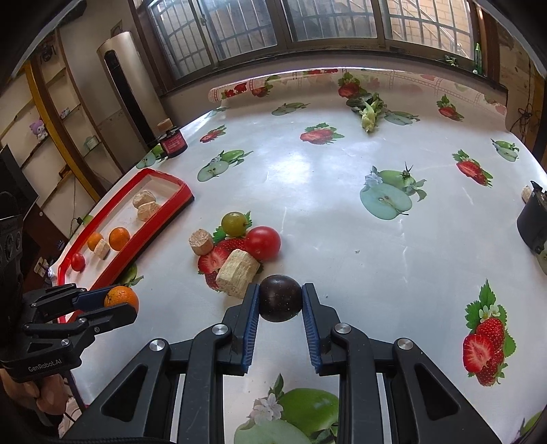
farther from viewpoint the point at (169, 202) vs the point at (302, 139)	The point at (302, 139)
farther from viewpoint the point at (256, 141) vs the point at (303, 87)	The point at (303, 87)
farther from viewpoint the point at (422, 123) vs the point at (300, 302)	The point at (422, 123)
